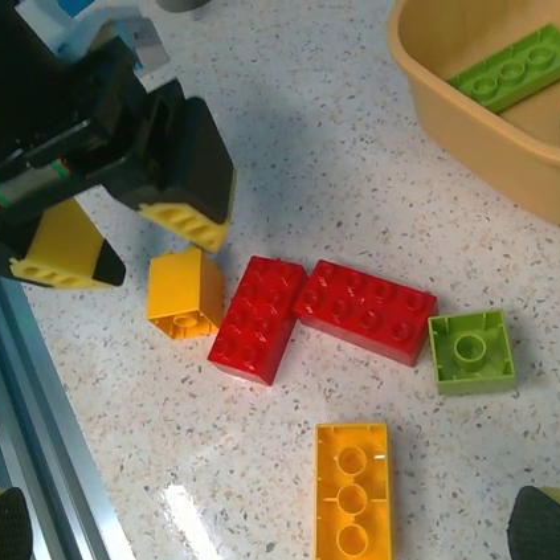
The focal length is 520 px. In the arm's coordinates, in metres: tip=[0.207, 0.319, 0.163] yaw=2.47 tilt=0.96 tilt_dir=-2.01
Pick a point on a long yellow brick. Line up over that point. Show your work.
Long yellow brick: at (352, 503)
Going straight down, the gripper lands at: (374, 550)
Error right in the image ~ -0.008 m
Error up in the image ~ 0.018 m
Image right, in the arm's axes = (cos(yaw), sin(yaw)) = (cos(2.47), sin(2.47)) = (-0.783, 0.622)
Image up, in the arm's axes = (-sin(yaw), cos(yaw)) = (-0.622, -0.783)
Move = error right * image right + error up * image up = -0.008 * (-0.783, 0.622) + 0.018 * (-0.622, -0.783) = (-0.005, -0.019) m
Target = tip + move = (0.207, 0.319) + (-0.005, -0.019) = (0.202, 0.300) m
Distance to move = sqrt((-0.005)**2 + (-0.019)**2) = 0.01965 m
Lined up already (within 0.02 m)? 0.01965 < 0.02, so yes
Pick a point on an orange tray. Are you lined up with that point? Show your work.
Orange tray: at (524, 186)
Going straight down, the gripper lands at: (374, 550)
Error right in the image ~ 0.086 m
Error up in the image ~ 0.152 m
Image right, in the arm's axes = (cos(yaw), sin(yaw)) = (cos(2.47), sin(2.47)) = (-0.783, 0.622)
Image up, in the arm's axes = (-sin(yaw), cos(yaw)) = (-0.622, -0.783)
Move = error right * image right + error up * image up = 0.086 * (-0.783, 0.622) + 0.152 * (-0.622, -0.783) = (-0.162, -0.066) m
Target = tip + move = (0.207, 0.319) + (-0.162, -0.066) = (0.045, 0.253) m
Distance to move = sqrt((-0.162)**2 + (-0.066)**2) = 0.175 m
Lined up (within 0.02 m)? 0.175 >= 0.02, so no
